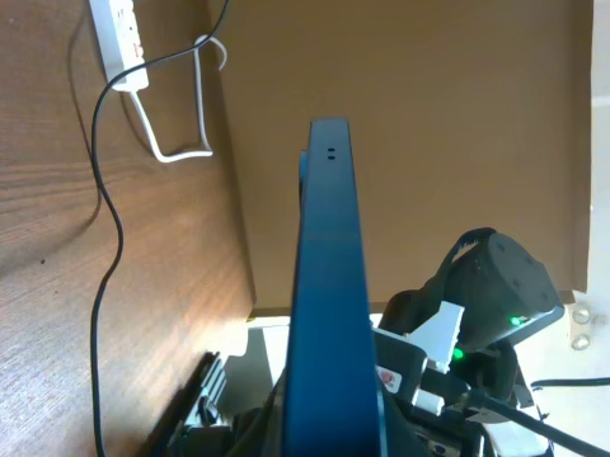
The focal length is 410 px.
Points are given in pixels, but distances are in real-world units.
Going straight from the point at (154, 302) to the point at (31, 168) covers 24.1cm.
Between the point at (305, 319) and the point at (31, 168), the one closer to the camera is the point at (305, 319).
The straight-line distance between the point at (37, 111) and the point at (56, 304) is 17.5cm.
